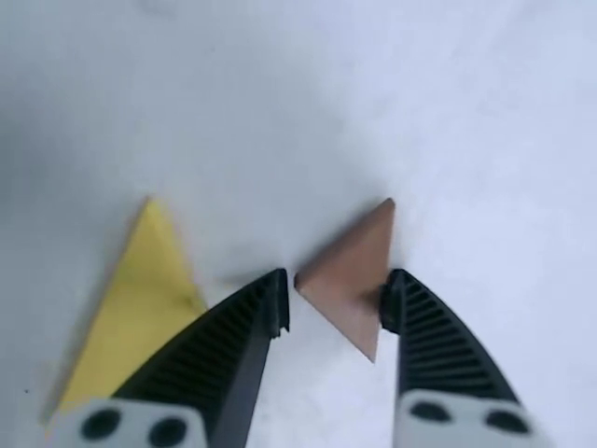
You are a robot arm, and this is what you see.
- Pixel (577, 176) — depth?
Options: 0.012 m | 0.107 m | 0.025 m | 0.052 m
- 0.107 m
- How far are pixel (414, 171) and pixel (153, 312) from each other?
Options: 0.048 m | 0.078 m | 0.030 m | 0.127 m
- 0.078 m
- How much distance separates the camera from pixel (118, 309)?
Options: 0.114 m | 0.017 m | 0.033 m | 0.061 m
- 0.114 m
- Tell me the distance from the viewpoint to pixel (38, 313).
Options: 0.116 m | 0.201 m | 0.067 m
- 0.116 m
